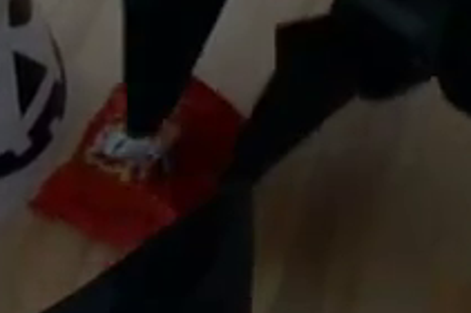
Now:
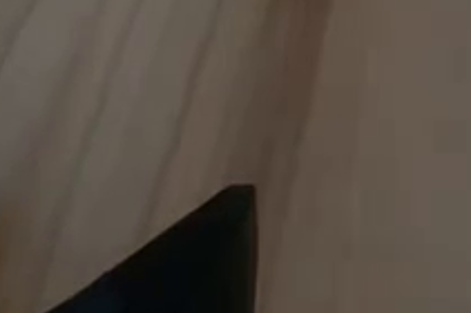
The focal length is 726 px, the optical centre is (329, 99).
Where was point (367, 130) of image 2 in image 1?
out of view
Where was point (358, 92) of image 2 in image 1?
out of view
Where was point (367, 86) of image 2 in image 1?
out of view
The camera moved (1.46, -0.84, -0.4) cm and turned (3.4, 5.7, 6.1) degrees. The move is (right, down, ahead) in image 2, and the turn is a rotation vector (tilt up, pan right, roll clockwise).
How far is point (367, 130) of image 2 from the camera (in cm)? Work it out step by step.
Same point in image 1: out of view, so can't triangulate
Depth by eye: about 26.0 cm
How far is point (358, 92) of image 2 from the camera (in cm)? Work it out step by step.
Same point in image 1: out of view, so can't triangulate
Depth by eye: about 27.2 cm
